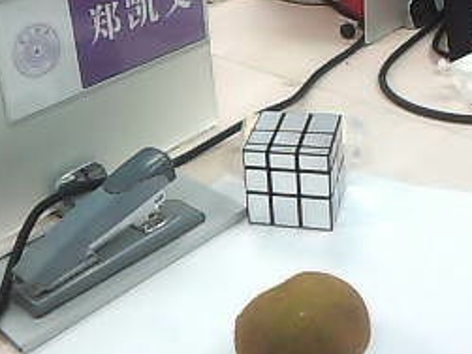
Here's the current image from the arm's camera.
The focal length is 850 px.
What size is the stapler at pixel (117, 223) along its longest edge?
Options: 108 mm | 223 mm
108 mm
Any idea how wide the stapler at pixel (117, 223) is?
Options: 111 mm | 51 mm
51 mm
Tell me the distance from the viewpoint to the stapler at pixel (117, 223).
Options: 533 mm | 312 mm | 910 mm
533 mm
